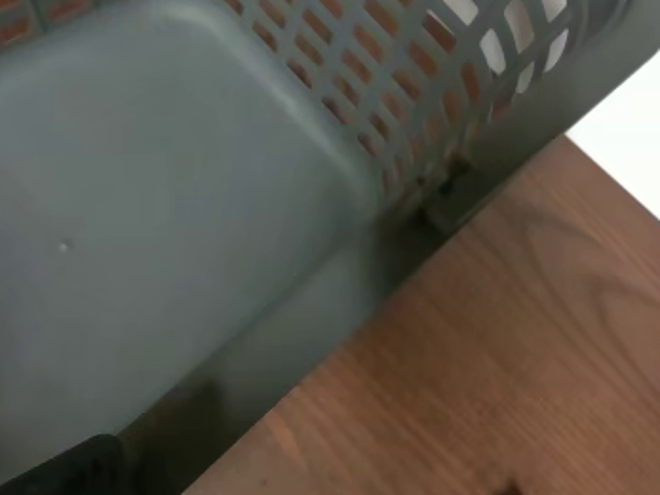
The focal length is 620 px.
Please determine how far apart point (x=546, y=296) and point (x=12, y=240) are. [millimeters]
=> ~362 millimeters
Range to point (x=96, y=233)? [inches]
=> ~14.8 inches
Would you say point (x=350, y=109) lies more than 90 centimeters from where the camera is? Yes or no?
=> no
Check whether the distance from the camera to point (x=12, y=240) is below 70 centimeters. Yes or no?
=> yes
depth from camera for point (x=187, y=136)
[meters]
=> ~0.407 meters
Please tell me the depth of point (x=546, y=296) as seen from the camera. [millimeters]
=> ~472 millimeters
